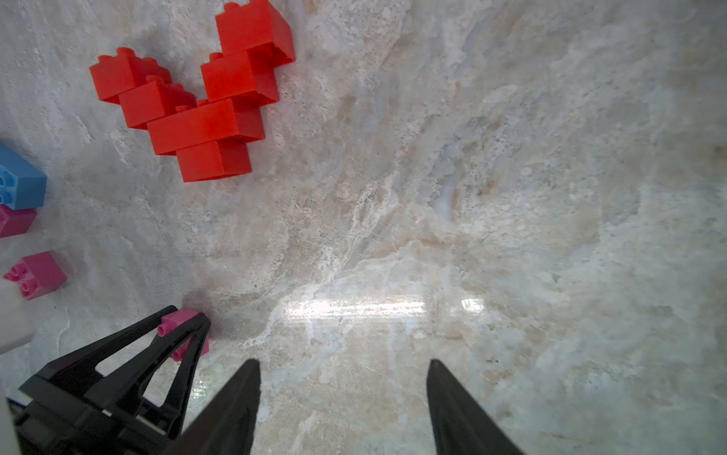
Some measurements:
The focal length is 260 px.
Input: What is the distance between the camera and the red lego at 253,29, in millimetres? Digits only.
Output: 137
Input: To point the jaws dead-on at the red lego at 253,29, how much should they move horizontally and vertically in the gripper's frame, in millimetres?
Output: left by 52, up by 116
